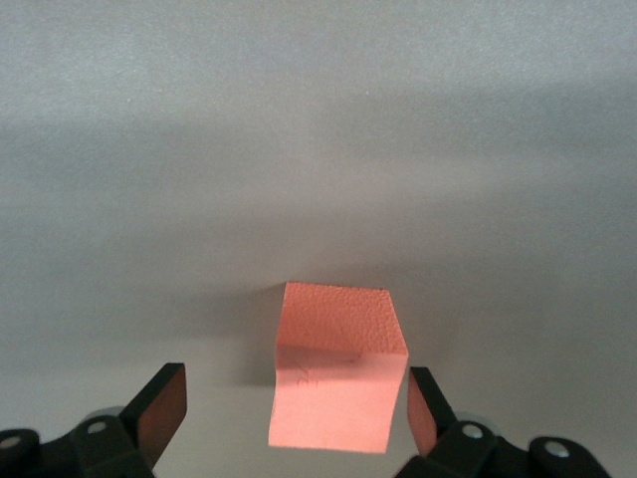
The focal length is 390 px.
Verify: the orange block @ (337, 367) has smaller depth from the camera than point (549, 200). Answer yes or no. Yes.
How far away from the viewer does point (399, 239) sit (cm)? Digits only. 20.9
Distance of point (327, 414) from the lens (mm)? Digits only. 176
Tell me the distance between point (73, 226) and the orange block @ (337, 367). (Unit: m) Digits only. 0.160
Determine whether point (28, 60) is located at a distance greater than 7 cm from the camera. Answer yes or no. Yes.
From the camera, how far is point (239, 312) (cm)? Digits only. 22.6
